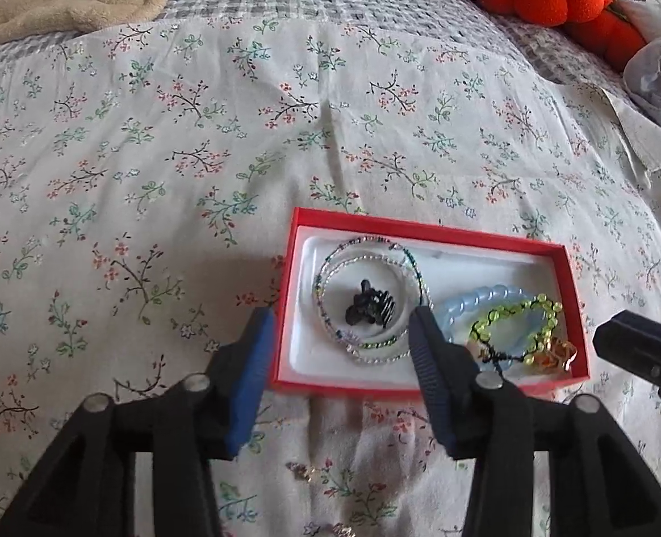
Q: The spot at [201, 50] closer than the spot at [124, 265]?
A: no
Q: I want to know how far the spot at [229, 126] is from the camera. Measure in millimetres.
A: It's roughly 301 mm from the lens.
Q: Out of the spot at [77, 378] and the spot at [537, 48], which one is the farther away?
A: The spot at [537, 48] is further.
Q: Check: the spot at [319, 271] nearer than 360 mm to camera?
A: yes
Q: Roughly how far is the spot at [124, 265] from the spot at [201, 50] in the actual scene, in millimetres?
A: Best guess: 242 mm.
Q: Work out how far the spot at [387, 343] is from the camera's viewpoint. Measure in millimetres.
A: I'd say 175 mm.
